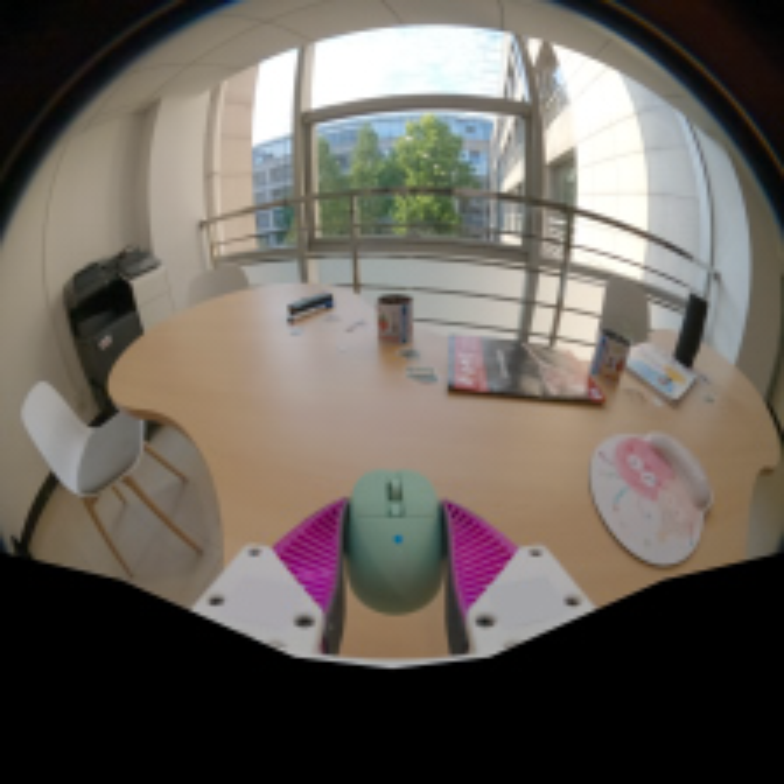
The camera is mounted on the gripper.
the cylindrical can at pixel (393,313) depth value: 575 millimeters
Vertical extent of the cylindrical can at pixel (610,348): 83 millimeters
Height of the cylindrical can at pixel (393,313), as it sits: 82 millimeters
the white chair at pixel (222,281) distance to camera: 1352 millimeters
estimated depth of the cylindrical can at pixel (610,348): 458 millimeters
